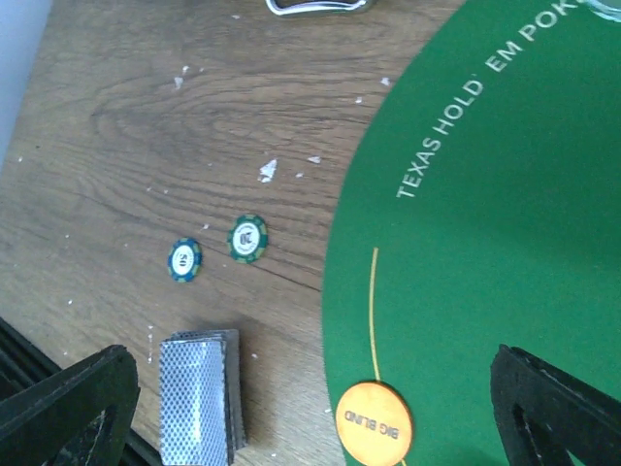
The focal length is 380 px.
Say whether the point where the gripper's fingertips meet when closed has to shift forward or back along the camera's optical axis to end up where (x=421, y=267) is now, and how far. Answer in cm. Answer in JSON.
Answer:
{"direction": "forward", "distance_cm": 13.9}

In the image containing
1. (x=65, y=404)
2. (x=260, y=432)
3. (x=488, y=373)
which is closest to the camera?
(x=65, y=404)

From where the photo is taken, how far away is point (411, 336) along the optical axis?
23.1 centimetres

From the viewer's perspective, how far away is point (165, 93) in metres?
0.39

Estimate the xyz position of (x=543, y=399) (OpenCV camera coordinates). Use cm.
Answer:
(4.6, 3.2, 7.3)

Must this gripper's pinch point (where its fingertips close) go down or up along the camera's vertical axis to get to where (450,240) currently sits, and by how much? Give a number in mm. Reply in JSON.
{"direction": "up", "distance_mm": 30}

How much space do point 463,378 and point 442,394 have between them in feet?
0.05

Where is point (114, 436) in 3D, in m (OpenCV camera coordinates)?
(-0.043, 0.045, 0.084)

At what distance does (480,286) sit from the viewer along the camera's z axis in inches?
8.51

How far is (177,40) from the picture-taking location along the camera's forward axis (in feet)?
1.31

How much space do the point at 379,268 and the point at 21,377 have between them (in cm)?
43.3

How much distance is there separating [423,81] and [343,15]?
96 mm

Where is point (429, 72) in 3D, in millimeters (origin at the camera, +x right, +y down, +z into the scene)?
(81, -108, 252)

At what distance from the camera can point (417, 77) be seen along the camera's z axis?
0.838ft

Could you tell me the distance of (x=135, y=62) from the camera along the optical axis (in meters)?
0.43

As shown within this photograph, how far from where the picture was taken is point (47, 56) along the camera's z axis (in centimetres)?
54.5

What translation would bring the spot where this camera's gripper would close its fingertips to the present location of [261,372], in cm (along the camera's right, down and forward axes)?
(-3.7, 7.0, 18.7)

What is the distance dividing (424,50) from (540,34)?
68mm

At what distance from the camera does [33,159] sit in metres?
0.52

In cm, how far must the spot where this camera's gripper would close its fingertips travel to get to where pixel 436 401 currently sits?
15.6

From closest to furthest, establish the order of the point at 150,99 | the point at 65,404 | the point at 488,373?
the point at 65,404
the point at 488,373
the point at 150,99

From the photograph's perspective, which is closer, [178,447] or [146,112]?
[178,447]

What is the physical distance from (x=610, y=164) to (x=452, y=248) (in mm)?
90

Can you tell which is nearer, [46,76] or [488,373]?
[488,373]

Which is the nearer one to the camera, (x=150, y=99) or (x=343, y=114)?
(x=343, y=114)

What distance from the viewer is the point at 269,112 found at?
0.32 meters

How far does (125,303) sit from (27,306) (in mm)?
191
